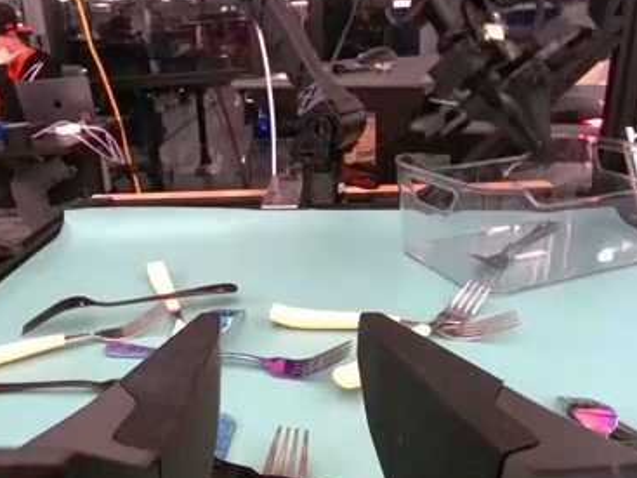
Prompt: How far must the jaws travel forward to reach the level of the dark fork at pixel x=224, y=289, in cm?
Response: Roughly 40 cm.

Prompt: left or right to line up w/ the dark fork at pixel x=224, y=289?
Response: Left.

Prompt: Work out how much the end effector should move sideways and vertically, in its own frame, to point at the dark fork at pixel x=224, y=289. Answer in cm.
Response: Left by 2 cm, down by 18 cm.

